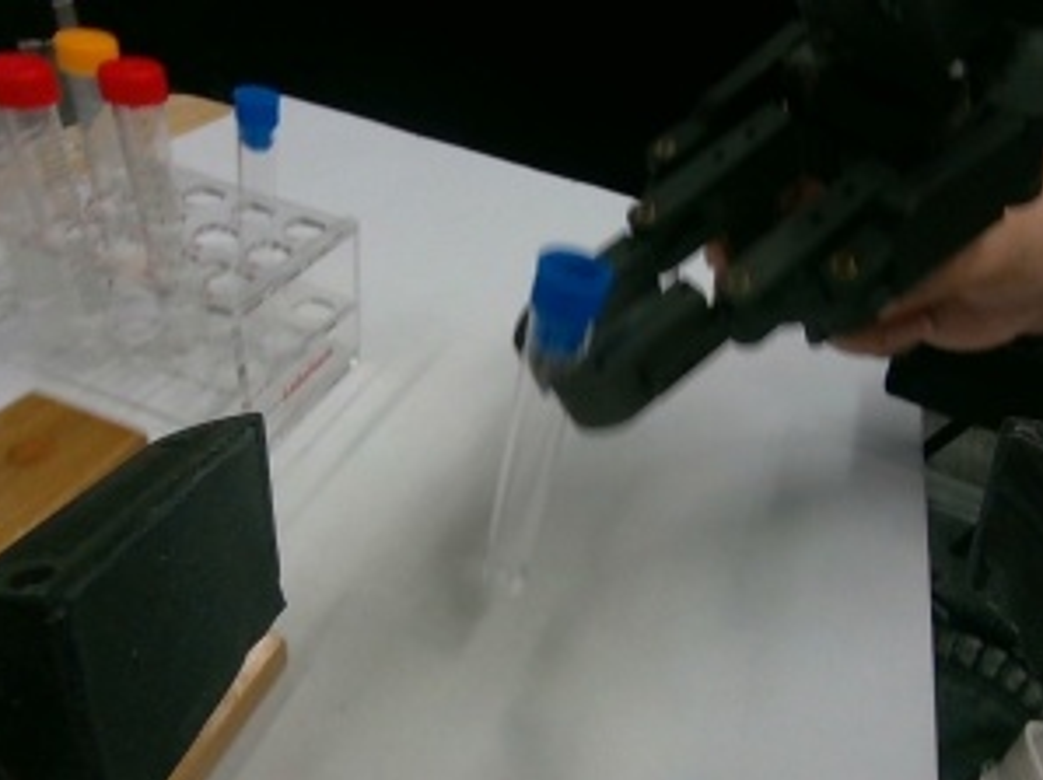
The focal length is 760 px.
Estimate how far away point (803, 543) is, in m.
0.313
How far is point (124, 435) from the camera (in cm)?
18.7
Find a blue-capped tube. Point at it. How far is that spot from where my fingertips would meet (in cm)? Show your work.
Where the fingertips would meet: pixel (617, 470), depth ≈ 11.4 cm
Blue-capped tube: pixel (565, 306), depth ≈ 16.7 cm
Forward = object depth - fingertip depth = 16.7 - 11.4 = 5.3 cm
Right of the fingertips ≈ -0.7 cm
Down from the fingertips ≈ -3.3 cm
Straight-line distance = √(forward² + right² + down²) = √(5.3² + (-0.7)² + (-3.3)²) = 6.3 cm
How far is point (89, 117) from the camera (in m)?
0.302
